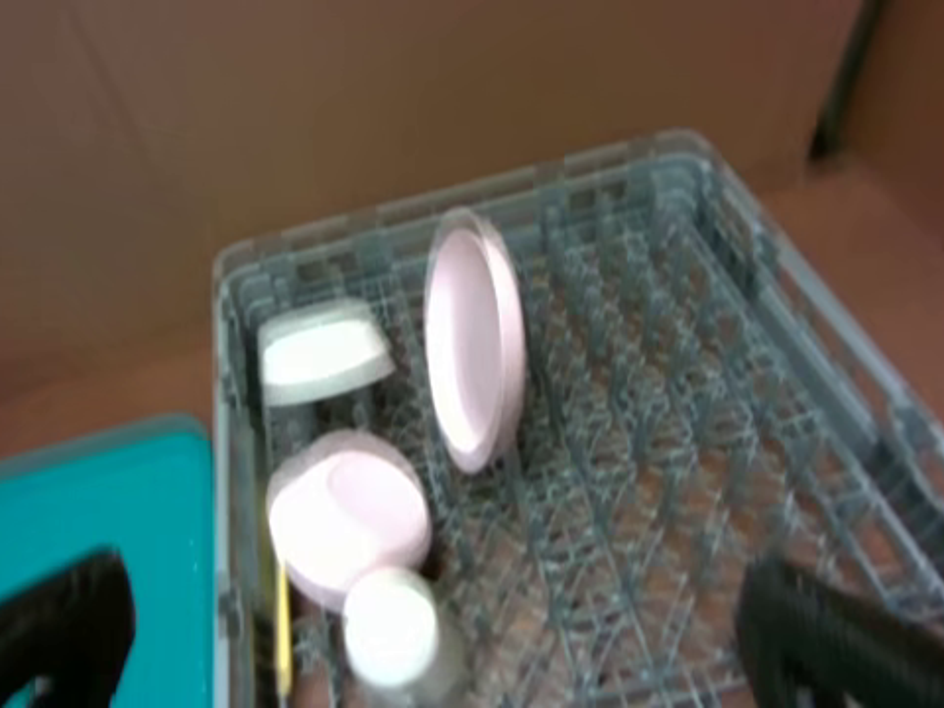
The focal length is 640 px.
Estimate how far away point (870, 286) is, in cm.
60.1
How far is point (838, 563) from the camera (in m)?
0.45
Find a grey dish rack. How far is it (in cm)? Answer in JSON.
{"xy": [728, 435], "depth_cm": 51.8}
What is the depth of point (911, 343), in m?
0.56
